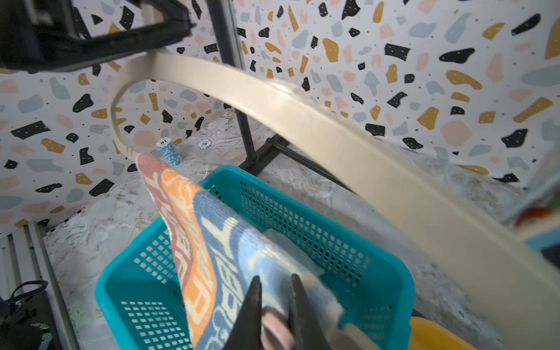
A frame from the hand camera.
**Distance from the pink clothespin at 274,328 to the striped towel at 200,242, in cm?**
Just about 13.1 cm.

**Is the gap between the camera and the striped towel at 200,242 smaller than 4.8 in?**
No.

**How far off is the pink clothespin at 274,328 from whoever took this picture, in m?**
I'd estimate 0.077 m.

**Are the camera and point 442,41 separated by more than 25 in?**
No.

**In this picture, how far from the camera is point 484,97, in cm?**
The camera is 38.9 cm from point 484,97.

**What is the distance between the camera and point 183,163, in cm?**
The depth is 56.7 cm.

